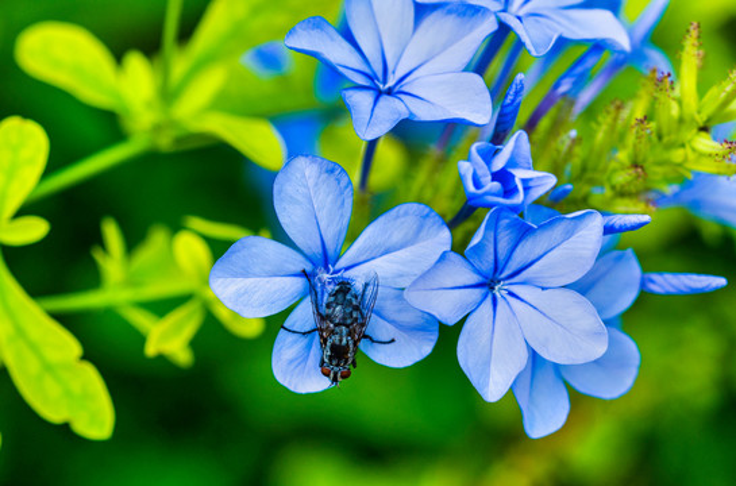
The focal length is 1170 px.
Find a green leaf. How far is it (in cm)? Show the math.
Location: (70, 62)
Opposite edges: (20, 33), (119, 93)
Apparent size = √((119 − 20)² + (93 − 33)²) = 116 px
Actual size ≈ 1.5 cm
Distance from the camera = focal length × actual size ÷ apparent size = 1170 × 1.5 ÷ 116 = 15.1 cm
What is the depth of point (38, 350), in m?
0.136
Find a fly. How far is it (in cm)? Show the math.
Location: (342, 324)
Opposite edges: (332, 382), (349, 280)
Apparent size = √((349 − 332)² + (382 − 280)²) = 103 px
Actual size ≈ 1.1 cm
Distance from the camera = focal length × actual size ÷ apparent size = 1170 × 1.1 ÷ 103 = 12.5 cm
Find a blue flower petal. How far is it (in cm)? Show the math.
Location: (397, 246)
Opposite edges: (336, 270), (446, 224)
Apparent size = √((446 − 336)² + (270 − 224)²) = 119 px
Actual size ≈ 1.2 cm
Distance from the camera = focal length × actual size ÷ apparent size = 1170 × 1.2 ÷ 119 = 11.8 cm
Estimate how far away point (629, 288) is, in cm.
13.0
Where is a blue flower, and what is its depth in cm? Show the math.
Location: (323, 262)
Opposite edges: (223, 257), (420, 273)
Apparent size = √((420 − 223)² + (273 − 257)²) = 198 px
Actual size ≈ 2.1 cm
Distance from the camera = focal length × actual size ÷ apparent size = 1170 × 2.1 ÷ 198 = 12.4 cm
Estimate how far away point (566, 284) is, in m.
0.122
